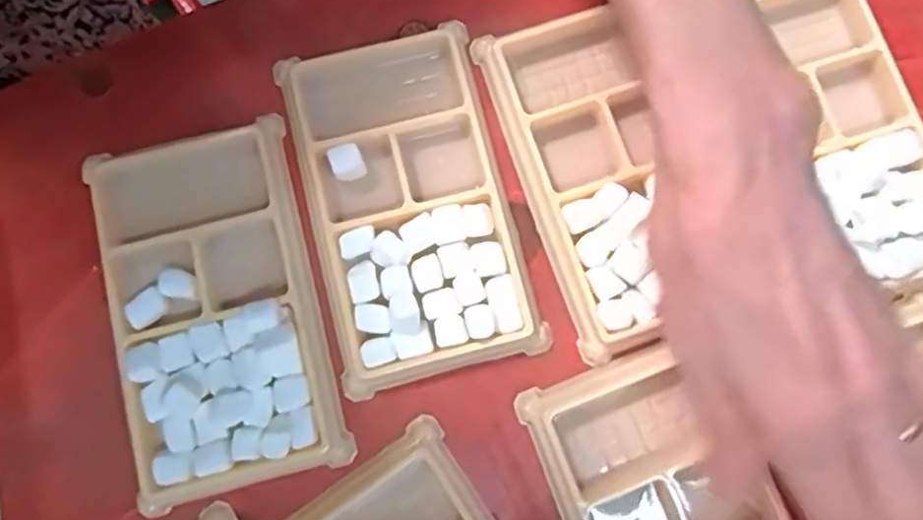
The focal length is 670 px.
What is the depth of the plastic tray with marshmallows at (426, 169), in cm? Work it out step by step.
Opposite edges: (366, 45), (448, 372)
Physical size: about 13.2 cm
Size in the image = sqrt((448 - 366)^2 + (372 - 45)^2) = 337 px
Distance from the camera = focal length * physical size / size in the image = 670 * 13.2 / 337 = 26.2 cm
